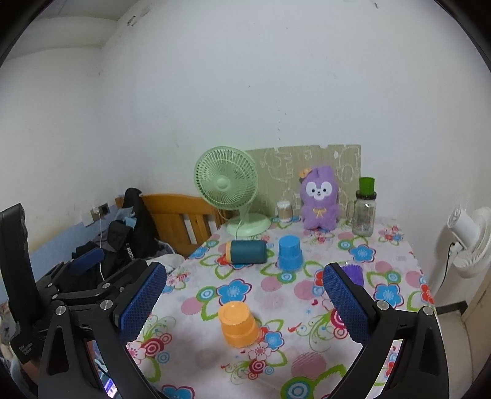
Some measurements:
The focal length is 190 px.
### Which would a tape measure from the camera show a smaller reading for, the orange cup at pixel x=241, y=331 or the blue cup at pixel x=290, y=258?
the orange cup

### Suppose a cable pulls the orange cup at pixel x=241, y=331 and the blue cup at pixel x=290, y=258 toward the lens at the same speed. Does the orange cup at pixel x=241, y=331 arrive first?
yes

